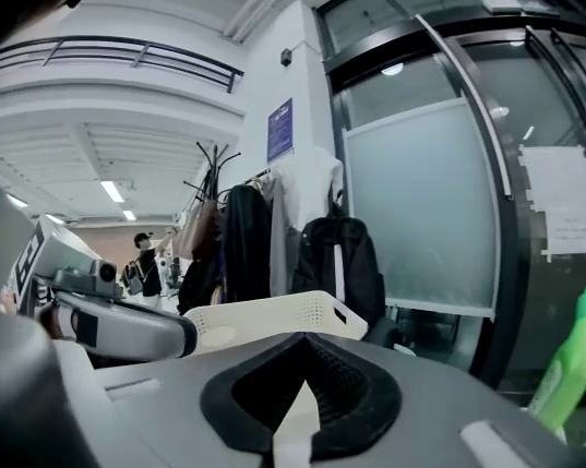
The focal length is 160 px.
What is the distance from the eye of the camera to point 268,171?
3.216 feet

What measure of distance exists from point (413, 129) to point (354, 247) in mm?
935

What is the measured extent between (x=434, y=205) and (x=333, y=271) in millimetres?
739

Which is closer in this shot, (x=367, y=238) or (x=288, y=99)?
(x=367, y=238)

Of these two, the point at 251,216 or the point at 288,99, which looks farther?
the point at 288,99

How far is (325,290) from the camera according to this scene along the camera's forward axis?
512 mm

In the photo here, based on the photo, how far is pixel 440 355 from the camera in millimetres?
824

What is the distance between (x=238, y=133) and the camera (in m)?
1.76

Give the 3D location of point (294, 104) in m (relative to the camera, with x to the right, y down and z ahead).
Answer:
(-0.006, -0.949, 1.062)

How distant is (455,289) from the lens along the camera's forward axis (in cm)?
63.2

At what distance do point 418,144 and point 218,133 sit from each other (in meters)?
1.91

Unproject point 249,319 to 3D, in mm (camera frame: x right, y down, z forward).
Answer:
(-117, 220, 394)

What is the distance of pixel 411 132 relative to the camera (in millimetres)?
819

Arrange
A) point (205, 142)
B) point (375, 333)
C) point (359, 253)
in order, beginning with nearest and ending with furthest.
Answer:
point (375, 333) → point (359, 253) → point (205, 142)

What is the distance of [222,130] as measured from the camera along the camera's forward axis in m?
1.64

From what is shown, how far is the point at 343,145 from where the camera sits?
115.7 cm

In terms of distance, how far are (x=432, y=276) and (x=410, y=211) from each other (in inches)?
15.89

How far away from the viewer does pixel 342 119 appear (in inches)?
47.31

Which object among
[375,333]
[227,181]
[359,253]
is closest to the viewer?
[375,333]

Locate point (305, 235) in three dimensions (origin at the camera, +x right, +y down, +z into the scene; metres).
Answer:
(0.042, 0.004, 0.581)

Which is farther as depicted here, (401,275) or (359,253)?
(401,275)

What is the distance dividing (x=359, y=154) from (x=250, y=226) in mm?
907

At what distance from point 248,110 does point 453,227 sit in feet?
7.00
